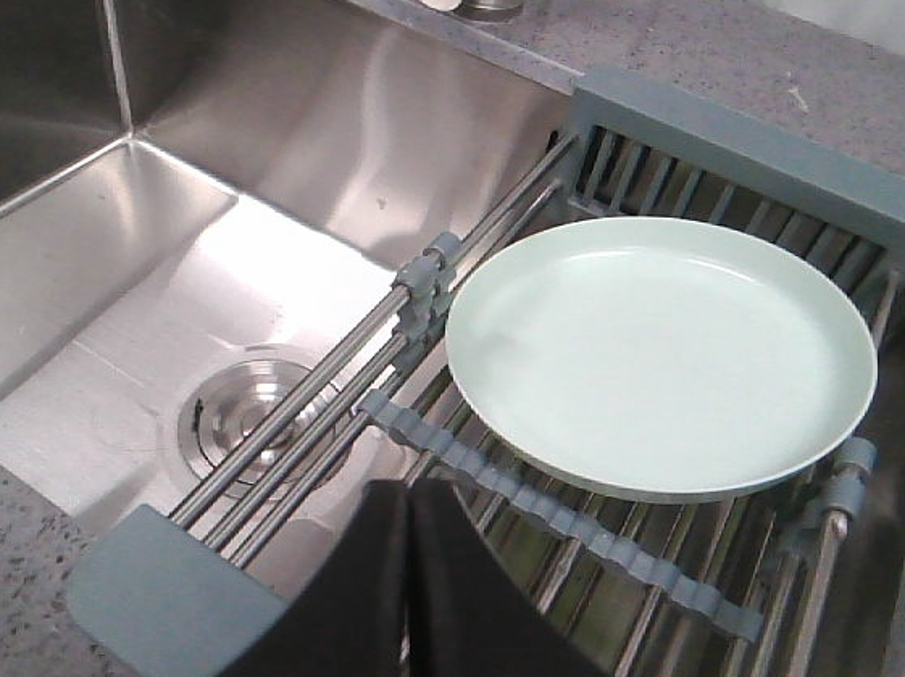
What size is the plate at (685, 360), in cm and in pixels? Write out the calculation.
Actual size ≈ 16.8 cm
Opposite edges: (449, 360), (875, 360)
Size in pixels = 875 - 449 = 426 px
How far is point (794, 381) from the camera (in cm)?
33.9
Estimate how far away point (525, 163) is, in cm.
45.8
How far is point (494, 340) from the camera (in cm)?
34.9
